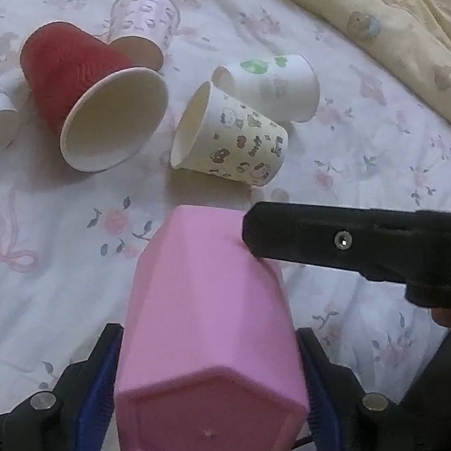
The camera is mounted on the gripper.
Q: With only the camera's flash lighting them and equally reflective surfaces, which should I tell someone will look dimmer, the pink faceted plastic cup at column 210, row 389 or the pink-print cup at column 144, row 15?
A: The pink-print cup.
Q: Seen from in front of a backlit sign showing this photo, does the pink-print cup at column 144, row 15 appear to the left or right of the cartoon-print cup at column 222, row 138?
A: Left.
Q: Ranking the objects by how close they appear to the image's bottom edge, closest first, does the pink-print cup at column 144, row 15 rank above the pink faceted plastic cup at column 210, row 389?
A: No.
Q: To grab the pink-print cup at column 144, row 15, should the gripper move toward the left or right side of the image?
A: Left.
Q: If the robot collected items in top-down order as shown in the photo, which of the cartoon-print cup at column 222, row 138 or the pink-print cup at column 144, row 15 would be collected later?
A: The cartoon-print cup.
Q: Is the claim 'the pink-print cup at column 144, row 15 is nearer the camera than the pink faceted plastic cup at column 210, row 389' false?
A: Yes.
